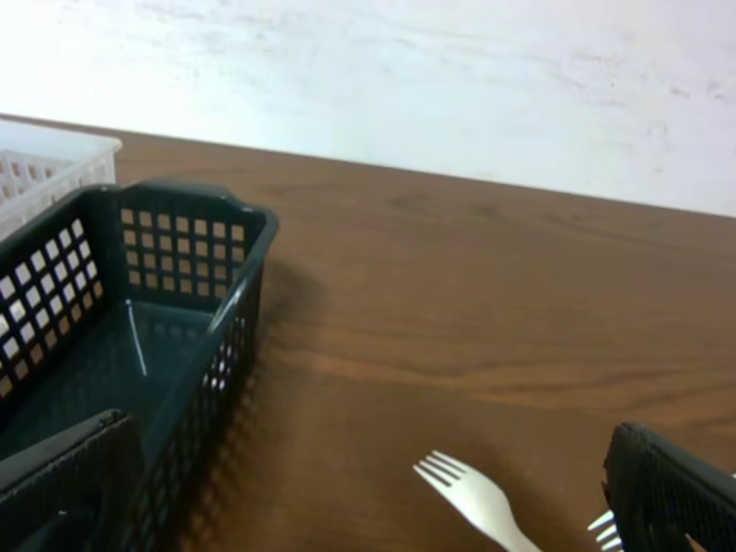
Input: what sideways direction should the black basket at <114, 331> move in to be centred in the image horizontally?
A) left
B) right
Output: B
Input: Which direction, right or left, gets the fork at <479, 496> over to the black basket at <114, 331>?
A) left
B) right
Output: A
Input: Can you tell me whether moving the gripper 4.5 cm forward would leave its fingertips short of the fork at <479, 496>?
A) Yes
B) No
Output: A
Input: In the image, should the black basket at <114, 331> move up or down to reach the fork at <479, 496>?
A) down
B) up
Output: A
